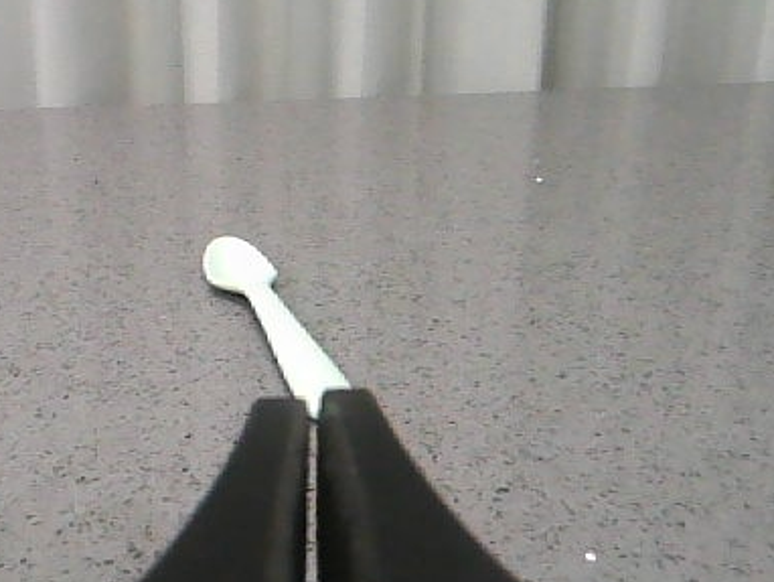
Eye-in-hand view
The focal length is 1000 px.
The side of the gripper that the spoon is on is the left.
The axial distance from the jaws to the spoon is 318 mm.
